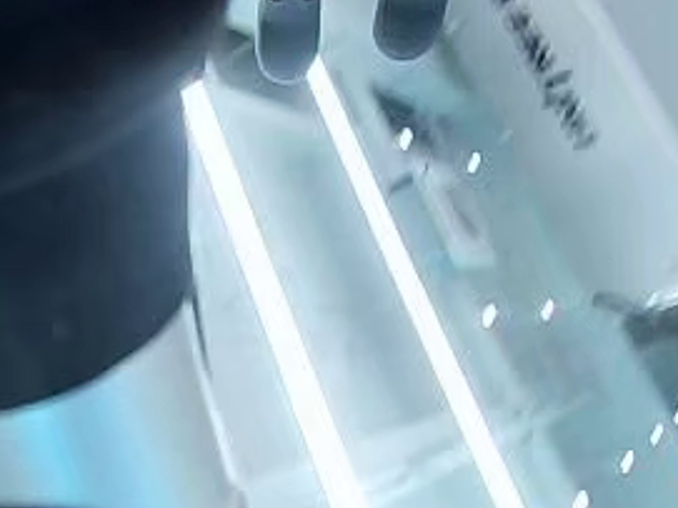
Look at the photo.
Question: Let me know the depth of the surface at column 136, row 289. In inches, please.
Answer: 3.6 in

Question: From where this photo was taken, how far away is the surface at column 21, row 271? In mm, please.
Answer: 72 mm

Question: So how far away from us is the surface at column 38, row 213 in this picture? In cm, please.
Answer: 7.2 cm

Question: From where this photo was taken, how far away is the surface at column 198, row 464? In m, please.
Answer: 0.159 m

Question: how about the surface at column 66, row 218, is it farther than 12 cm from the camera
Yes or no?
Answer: no

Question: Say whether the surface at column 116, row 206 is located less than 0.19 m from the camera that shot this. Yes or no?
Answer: yes

